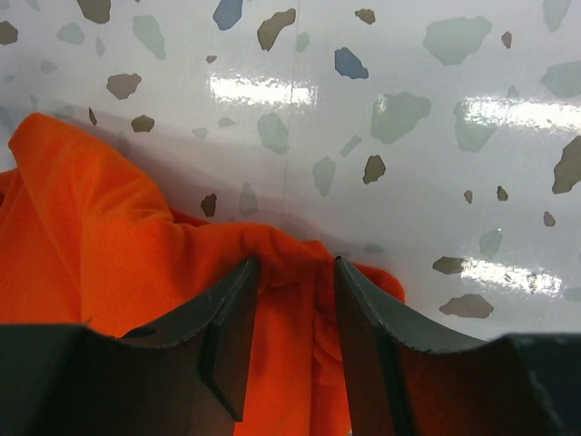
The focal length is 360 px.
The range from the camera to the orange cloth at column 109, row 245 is 12.5 cm.
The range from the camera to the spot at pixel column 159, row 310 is 12.5 cm.
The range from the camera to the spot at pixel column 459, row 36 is 12.7 cm.
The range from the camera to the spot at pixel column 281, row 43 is 14.6 cm.
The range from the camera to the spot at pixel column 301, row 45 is 14.4 cm.
